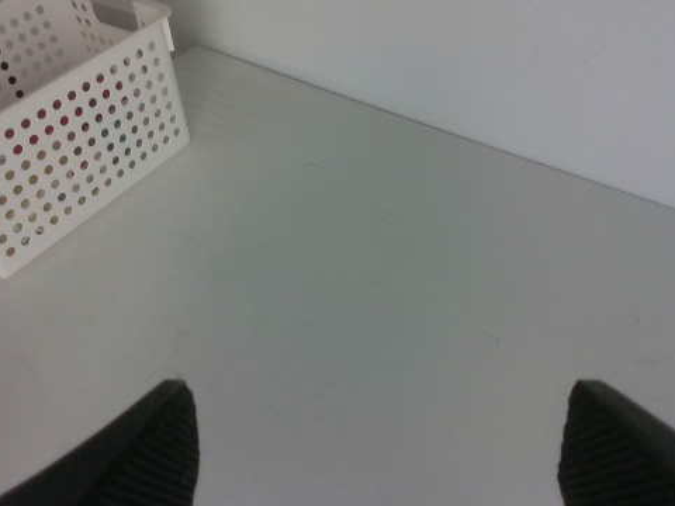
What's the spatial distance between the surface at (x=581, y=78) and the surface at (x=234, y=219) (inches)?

Somewhere around 13.1 in.

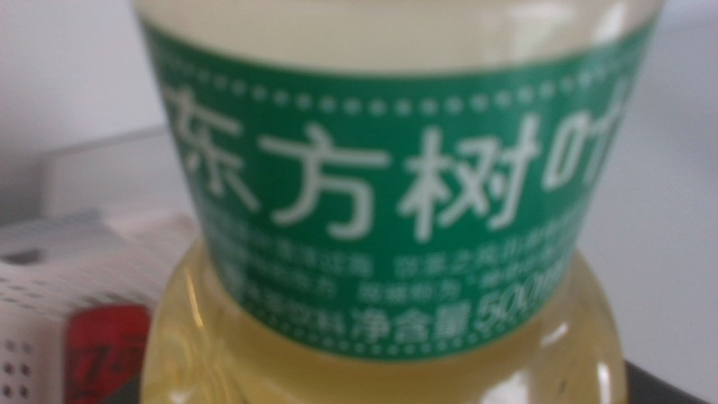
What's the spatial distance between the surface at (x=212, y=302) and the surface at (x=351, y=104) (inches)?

Somewhere around 6.1 in.

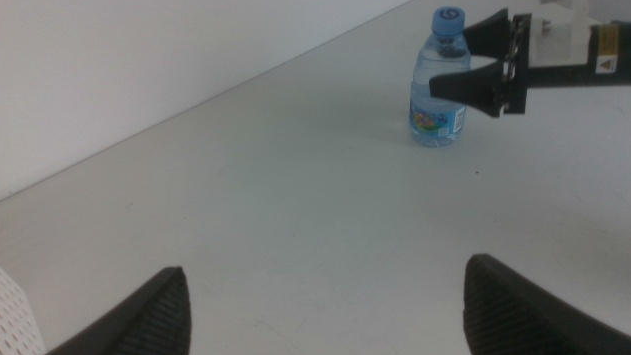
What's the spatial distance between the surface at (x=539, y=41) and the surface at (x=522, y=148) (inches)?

Somewhere around 6.6 in.

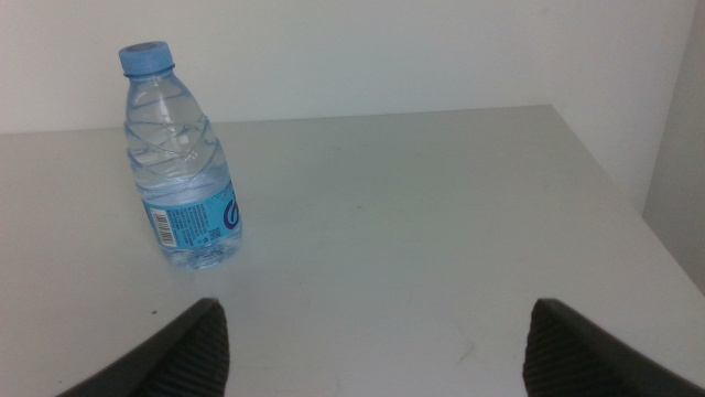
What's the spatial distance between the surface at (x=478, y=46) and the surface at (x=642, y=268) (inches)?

Somewhere around 13.2 in.

